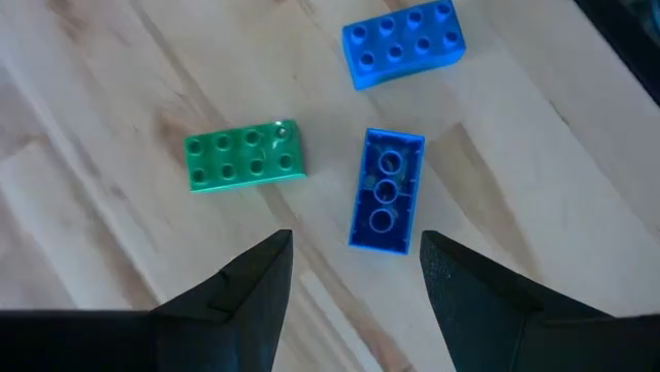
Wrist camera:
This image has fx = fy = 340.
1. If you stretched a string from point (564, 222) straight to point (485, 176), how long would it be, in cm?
5.4 centimetres
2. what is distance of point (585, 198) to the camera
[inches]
That's 7.7 inches.
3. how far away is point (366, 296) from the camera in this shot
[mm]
I'd say 197 millimetres.
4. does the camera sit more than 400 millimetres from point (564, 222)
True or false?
false
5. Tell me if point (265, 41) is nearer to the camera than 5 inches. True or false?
false
